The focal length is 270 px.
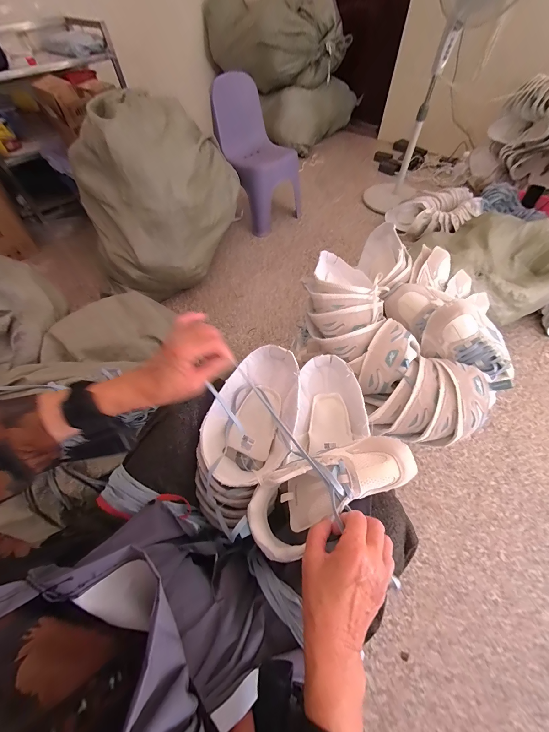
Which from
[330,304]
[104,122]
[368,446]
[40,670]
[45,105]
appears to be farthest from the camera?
[45,105]

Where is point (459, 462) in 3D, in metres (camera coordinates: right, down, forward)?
(0.572, 0.297, 0.846)

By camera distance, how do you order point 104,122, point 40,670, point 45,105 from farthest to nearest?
point 45,105, point 104,122, point 40,670

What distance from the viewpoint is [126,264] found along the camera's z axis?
1.129 m

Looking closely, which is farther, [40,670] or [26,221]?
[26,221]

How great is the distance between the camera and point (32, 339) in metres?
0.767

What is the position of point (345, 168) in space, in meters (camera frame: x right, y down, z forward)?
(0.462, -1.279, 1.754)

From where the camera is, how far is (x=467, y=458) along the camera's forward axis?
33.48 inches

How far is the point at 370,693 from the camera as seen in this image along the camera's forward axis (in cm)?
60.3

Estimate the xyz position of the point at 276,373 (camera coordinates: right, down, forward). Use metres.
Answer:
(0.004, 0.013, 0.475)

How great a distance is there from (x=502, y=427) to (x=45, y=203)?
2280 mm

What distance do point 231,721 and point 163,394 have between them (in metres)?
0.324

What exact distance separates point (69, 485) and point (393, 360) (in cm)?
63.2

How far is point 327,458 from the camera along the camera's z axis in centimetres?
37.6

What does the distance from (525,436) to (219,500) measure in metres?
1.009

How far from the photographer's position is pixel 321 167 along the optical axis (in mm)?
1727

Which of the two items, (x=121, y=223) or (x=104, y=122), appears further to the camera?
(x=121, y=223)

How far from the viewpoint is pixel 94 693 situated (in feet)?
0.659

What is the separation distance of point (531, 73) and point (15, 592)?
261.0cm

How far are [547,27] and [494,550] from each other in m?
2.295

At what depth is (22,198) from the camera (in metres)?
1.382

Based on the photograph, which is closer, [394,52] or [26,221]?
[26,221]

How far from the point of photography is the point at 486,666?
2.029ft
